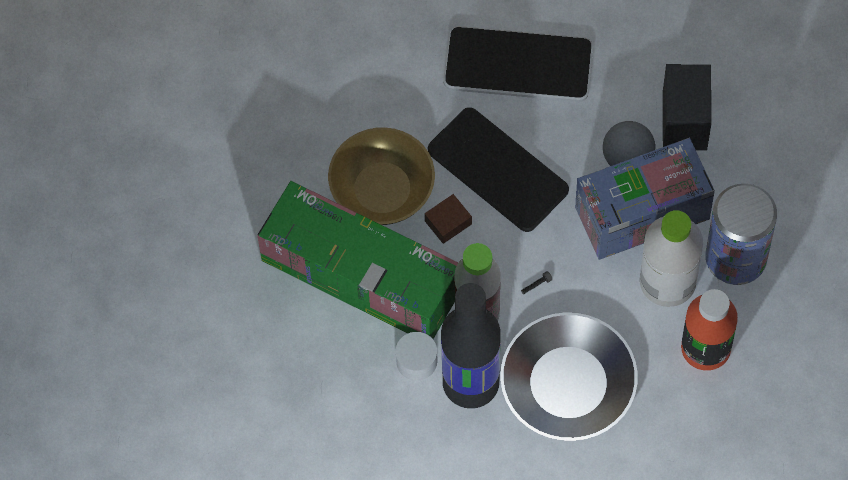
<question>So how far is the bottle at (709, 330) from the block at (448, 218)?
[1] 0.5 feet
[2] 1.1 feet</question>
<answer>2</answer>
<question>So how far is the spot at pixel (357, 133) from the phone at (498, 169)?
[1] 0.3 feet
[2] 1.0 feet
[3] 0.5 feet
[4] 0.1 feet</question>
<answer>3</answer>
<question>So how far is the spot at pixel (846, 24) from the spot at pixel (713, 355)?
[1] 2.1 feet
[2] 1.5 feet
[3] 3.0 feet
[4] 4.4 feet</question>
<answer>2</answer>
<question>So how far is the spot at pixel (137, 160) from the spot at pixel (411, 257)?
[1] 2.6 feet
[2] 3.9 feet
[3] 1.1 feet
[4] 1.7 feet</question>
<answer>3</answer>
<question>So how far is the spot at pixel (534, 395) from the spot at pixel (616, 369), in feet?</question>
<answer>0.3 feet</answer>
<question>Give the depth of the bottle at (709, 330) relative to the camera.
[1] 9.9 feet
[2] 14.4 feet</question>
<answer>1</answer>
<question>Is the phone at (498, 169) less than 8 feet away from where the picture was taken?
[1] Yes
[2] No</question>
<answer>2</answer>
<question>depth from camera for the block at (448, 218)
[1] 10.4 feet
[2] 5.5 feet
[3] 2.9 feet</question>
<answer>1</answer>
